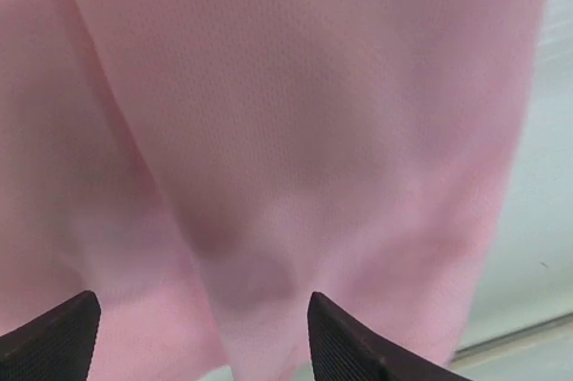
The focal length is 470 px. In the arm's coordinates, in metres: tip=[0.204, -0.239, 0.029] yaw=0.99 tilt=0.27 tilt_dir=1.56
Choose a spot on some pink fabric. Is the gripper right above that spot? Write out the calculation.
Pink fabric: pixel (255, 96)
Where the gripper would land: (191, 263)
Offset right in the picture ≈ 0.019 m
Offset up in the picture ≈ 0.058 m
Picture right, in the arm's axes = (cos(yaw), sin(yaw)) = (cos(0.99), sin(0.99)) = (0.549, 0.836)
Picture up, in the arm's axes = (-sin(yaw), cos(yaw)) = (-0.836, 0.549)
Move = offset right * picture right + offset up * picture up = 0.019 * (0.549, 0.836) + 0.058 * (-0.836, 0.549) = (-0.038, 0.048) m
Goal = tip + move = (0.204, -0.239) + (-0.038, 0.048) = (0.166, -0.191) m
Distance to move = sqrt((-0.038)^2 + 0.048^2) = 0.061 m
Lined up (within 0.02 m)? 0.061 >= 0.02, so no
